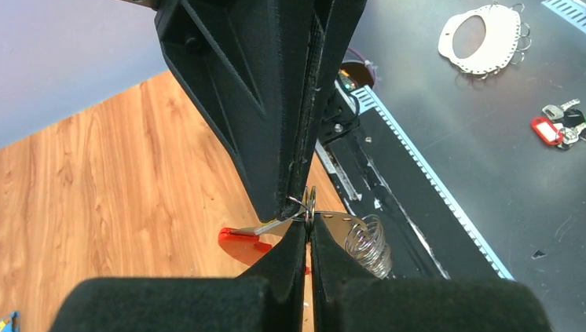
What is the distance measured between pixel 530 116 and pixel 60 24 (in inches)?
32.10

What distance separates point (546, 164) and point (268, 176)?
464 mm

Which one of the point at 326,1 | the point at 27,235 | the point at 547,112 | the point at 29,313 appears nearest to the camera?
the point at 326,1

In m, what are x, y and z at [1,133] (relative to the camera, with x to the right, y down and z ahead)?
(-0.637, -0.071, 0.770)

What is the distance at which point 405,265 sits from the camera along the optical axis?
410 millimetres

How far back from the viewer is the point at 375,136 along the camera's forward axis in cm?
51.3

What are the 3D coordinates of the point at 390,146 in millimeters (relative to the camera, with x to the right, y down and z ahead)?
(145, -29, 498)

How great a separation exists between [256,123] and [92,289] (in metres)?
0.08

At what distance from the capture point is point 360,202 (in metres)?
0.47

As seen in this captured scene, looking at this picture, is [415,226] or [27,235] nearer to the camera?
[415,226]

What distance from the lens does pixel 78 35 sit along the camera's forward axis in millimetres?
680

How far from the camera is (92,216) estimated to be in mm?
577

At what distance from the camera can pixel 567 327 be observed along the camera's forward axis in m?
0.33

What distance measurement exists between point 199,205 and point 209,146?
11.1 cm

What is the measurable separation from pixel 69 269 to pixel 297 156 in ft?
1.87

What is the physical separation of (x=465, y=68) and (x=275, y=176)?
53.2cm

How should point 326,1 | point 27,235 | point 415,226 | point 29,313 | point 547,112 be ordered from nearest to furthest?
1. point 326,1
2. point 415,226
3. point 547,112
4. point 29,313
5. point 27,235

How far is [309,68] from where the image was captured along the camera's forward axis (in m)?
0.10

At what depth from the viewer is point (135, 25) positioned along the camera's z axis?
700 millimetres

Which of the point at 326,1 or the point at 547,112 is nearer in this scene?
the point at 326,1

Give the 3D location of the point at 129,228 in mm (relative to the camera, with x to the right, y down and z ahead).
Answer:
(-259, 99, 545)

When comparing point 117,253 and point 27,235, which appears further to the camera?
point 27,235

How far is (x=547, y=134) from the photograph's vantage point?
0.44 metres
